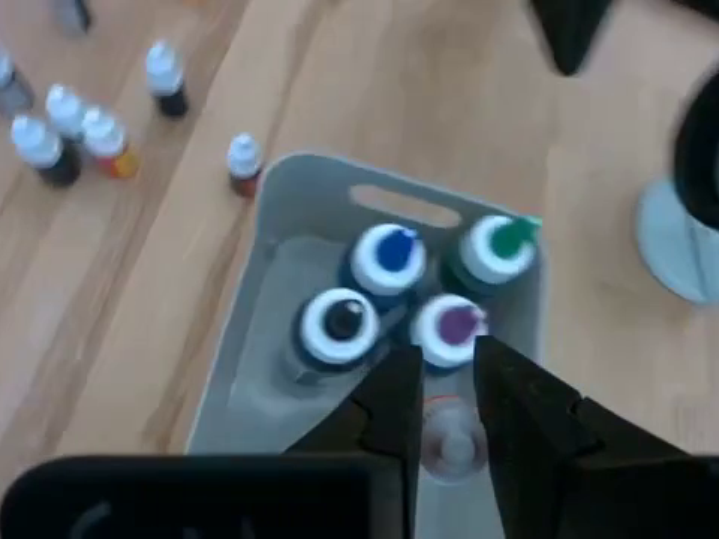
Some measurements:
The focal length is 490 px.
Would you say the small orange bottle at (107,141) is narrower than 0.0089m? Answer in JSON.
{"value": false}
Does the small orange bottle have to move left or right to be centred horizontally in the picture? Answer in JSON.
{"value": "right"}
